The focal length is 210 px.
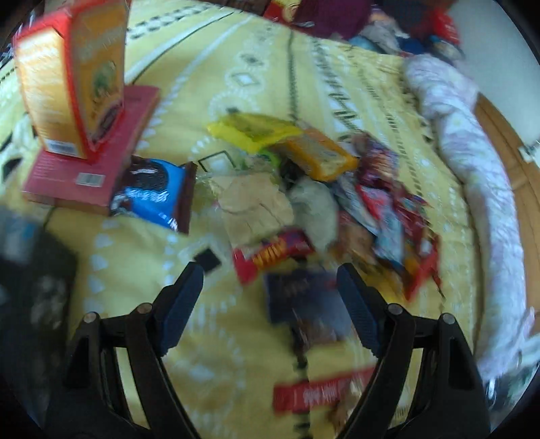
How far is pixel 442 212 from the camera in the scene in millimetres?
376

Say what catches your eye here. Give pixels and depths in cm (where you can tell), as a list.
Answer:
- blue cookie pack (155,196): 13.7 cm
- red wrapper (321,391): 13.3 cm
- yellow patterned bedspread (236,68): 29.2 cm
- flat red box (90,162): 12.6 cm
- dark blue packet (303,300): 16.0 cm
- rolled white-lilac duvet (473,162)

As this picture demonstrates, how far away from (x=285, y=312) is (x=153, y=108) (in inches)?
9.64

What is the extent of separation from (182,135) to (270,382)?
243 mm

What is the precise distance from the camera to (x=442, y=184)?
423 millimetres

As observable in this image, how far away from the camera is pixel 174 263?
0.142 m

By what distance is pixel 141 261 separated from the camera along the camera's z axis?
5.15 inches

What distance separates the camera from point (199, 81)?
240mm

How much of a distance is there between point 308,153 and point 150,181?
0.498 ft

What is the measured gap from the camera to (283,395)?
12.4cm

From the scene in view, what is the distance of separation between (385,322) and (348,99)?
0.510 meters

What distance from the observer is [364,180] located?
224mm

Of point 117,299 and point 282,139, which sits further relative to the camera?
point 282,139

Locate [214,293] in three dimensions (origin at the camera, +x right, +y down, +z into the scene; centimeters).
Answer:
(-3.9, 5.8, 14.5)

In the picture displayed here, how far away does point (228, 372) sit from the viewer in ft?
0.394

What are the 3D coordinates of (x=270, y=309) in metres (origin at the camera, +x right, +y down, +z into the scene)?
(0.003, 0.073, 0.153)

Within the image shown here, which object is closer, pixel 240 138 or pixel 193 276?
pixel 193 276

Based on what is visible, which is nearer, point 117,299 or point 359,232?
point 117,299
